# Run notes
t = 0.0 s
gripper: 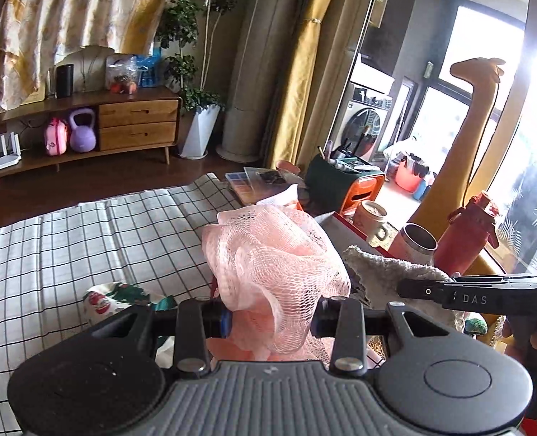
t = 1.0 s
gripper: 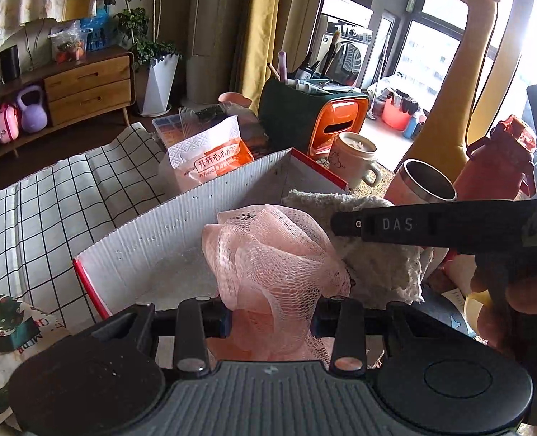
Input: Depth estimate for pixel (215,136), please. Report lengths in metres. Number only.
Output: 0.33
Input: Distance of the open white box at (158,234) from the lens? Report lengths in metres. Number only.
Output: 0.23
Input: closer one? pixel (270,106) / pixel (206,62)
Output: pixel (270,106)
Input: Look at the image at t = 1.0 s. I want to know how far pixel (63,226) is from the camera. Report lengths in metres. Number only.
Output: 0.30
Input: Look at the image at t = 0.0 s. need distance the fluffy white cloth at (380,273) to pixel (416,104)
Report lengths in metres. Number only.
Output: 2.89
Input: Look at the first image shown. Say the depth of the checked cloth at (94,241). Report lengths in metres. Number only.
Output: 0.43
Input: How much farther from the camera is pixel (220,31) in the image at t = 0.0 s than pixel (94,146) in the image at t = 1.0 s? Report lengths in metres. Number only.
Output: 0.22
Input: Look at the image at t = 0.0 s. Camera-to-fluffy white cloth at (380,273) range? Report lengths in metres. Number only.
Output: 0.24
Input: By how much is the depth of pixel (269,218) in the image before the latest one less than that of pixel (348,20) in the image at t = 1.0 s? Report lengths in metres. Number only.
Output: 1.28
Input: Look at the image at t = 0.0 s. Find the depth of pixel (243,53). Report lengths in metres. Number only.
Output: 1.48
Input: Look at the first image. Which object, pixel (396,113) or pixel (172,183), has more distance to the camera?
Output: pixel (396,113)
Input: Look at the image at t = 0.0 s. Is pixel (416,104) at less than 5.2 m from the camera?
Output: Yes
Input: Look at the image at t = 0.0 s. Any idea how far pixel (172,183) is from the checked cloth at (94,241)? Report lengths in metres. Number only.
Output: 1.13
